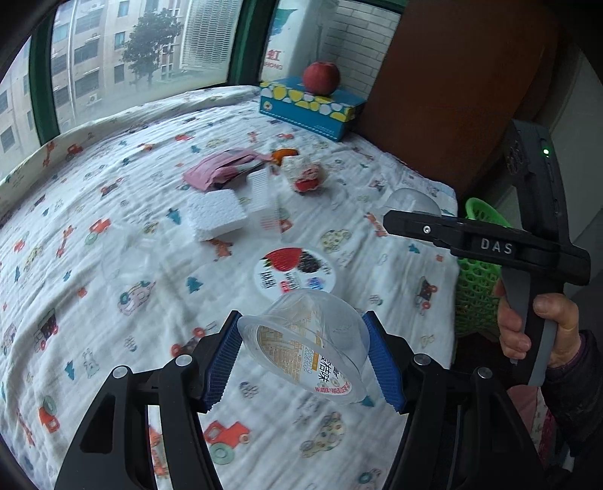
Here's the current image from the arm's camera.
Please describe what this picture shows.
The picture shows assorted small items on a white printed cloth beside a window, with a gripper in the foreground and a person's hand holding another device at the right.
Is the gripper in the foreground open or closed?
Closed around a clear plastic container
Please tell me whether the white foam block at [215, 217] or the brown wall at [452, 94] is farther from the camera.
brown wall
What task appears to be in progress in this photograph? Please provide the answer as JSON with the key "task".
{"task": "picking up or moving items from a cloth-covered surface"}
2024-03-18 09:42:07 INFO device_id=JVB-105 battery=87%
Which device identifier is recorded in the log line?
JVB-105
